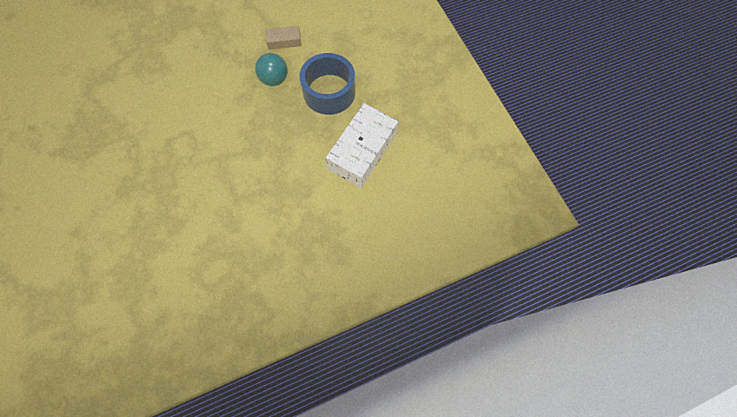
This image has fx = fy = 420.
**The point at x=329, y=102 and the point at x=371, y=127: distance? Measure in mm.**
87 millimeters

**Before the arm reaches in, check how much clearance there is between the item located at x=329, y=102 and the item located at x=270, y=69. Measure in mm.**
29 millimeters

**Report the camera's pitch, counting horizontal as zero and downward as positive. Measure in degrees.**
70°

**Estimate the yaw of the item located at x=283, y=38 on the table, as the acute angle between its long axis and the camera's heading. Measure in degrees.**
79°

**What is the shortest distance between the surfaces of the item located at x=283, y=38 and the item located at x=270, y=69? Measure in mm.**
42 millimeters

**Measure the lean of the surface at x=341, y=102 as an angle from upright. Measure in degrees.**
0°

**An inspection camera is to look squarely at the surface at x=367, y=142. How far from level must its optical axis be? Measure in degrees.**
90°

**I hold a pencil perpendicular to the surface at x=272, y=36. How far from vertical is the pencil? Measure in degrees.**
1°

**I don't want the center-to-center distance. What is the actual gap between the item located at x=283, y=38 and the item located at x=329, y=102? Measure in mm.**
69 millimeters

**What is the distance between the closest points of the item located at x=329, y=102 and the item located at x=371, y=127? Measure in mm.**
34 millimeters

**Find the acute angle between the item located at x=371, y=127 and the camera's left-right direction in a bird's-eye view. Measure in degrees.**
60°

